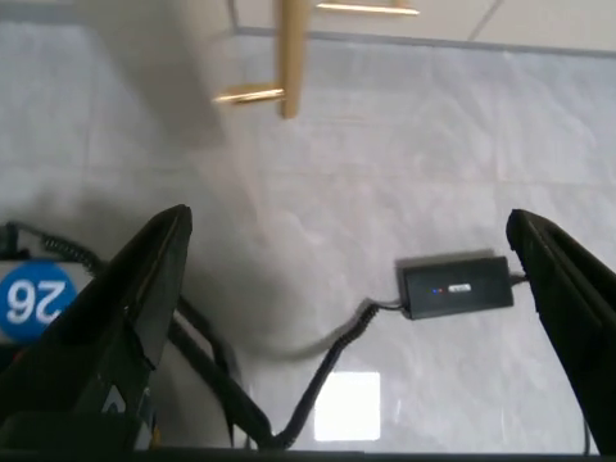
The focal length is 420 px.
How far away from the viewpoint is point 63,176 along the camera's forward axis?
79.3 cm

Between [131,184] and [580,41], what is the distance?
2.942 ft

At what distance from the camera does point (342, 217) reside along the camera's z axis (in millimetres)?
792

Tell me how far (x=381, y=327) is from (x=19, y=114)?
0.788 m

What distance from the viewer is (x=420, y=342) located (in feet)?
2.484

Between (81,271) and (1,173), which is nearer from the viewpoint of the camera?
(81,271)

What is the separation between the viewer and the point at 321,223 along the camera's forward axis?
0.789m

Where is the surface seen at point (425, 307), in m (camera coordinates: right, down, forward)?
(0.202, 0.131, 0.718)

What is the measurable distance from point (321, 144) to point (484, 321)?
17.78 inches

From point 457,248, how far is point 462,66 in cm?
37.8

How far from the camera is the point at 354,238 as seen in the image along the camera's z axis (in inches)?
30.97

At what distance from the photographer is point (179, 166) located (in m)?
0.805

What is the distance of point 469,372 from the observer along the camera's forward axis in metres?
0.759

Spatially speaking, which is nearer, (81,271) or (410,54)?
(81,271)

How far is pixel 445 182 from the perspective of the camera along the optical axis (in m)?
0.806

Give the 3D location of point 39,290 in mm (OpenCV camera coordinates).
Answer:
(-326, 72, 519)

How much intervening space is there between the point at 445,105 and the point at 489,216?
0.775 ft

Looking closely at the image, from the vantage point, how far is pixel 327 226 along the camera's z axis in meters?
0.789

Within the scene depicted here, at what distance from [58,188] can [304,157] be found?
460mm

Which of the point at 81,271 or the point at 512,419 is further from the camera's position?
the point at 512,419

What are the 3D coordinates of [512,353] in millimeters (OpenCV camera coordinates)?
(380, 227, 768)
